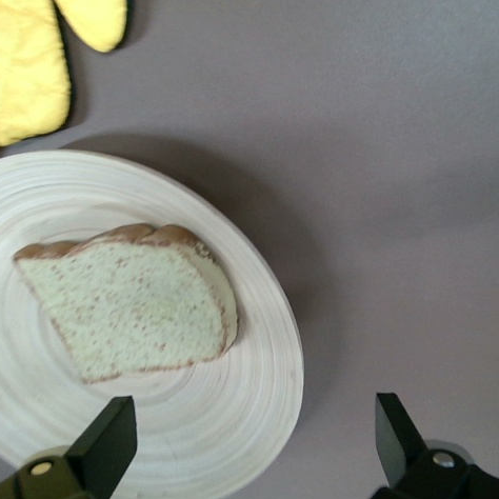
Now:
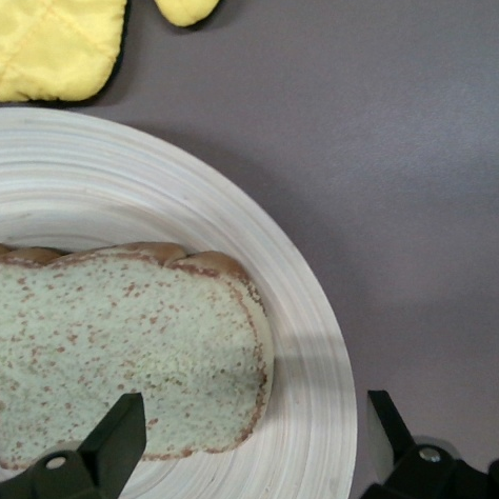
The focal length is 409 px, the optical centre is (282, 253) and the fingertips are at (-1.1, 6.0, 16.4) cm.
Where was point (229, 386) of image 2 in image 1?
[202, 317]
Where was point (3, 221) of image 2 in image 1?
[34, 228]
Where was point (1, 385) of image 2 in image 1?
[66, 334]
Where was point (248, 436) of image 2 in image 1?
[226, 348]
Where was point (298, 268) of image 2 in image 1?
[226, 229]
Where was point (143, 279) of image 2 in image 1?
[125, 254]
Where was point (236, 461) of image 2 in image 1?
[230, 365]
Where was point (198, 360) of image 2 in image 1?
[177, 302]
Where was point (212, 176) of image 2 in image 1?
[146, 175]
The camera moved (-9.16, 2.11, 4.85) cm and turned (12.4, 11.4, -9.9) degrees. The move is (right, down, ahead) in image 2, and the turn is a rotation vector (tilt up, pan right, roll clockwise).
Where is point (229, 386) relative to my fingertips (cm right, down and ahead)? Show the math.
Same point in image 1: (202, 317)
Lens distortion: small
Without the rotation = (202, 317) rotated by (-12.4, -11.4, 9.9) degrees = (86, 395)
Parallax in x = 86 - 229 = -143 px
Pixels from centre = 86 - 282 = -196 px
Depth = (focal length * move right - pixels from centre * move ahead) / parallax = (409 * (-9.16) - (-196) * 4.85) / (-143) = (-3746.44 - (-950.6)) / (-143) = -2795.84 / (-143) = 19.6 cm
Right of the camera = (x - centre x) * depth / focal length = (229 - 282) * 19.6 / 409 = -2.5 cm
Down from the camera = (y - centre y) * depth / focal length = (386 - 253) * 19.6 / 409 = 6.4 cm
From the fingertips = (right, down, depth) - fingertips = (-2.5, 6.4, 19.6) - (-1.1, 6.0, 16.4) = (-1.4, 0.4, 3.2) cm
Between the fingers? no
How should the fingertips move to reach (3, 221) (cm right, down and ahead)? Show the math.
Same point in image 1: (34, 228)
Lens distortion: small
Without the rotation = (34, 228) rotated by (-12.4, -11.4, 9.9) degrees = (-92, 263)
Parallax in x = -92 - 3 = -95 px
Pixels from centre = -92 - 282 = -374 px
Depth = (focal length * move right - pixels from centre * move ahead) / parallax = (409 * (-9.16) - (-374) * 4.85) / (-95) = (-3746.44 - (-1813.9)) / (-95) = -1932.54 / (-95) = 20.3 cm
Right of the camera ≈ -14.0 cm
Down from the camera ≈ -1.6 cm
From the fingertips = (right, down, depth) - fingertips = (-14.0, -1.6, 20.3) - (-1.1, 6.0, 16.4) = (-12.9, -7.6, 3.9) cm
Between the fingers? no
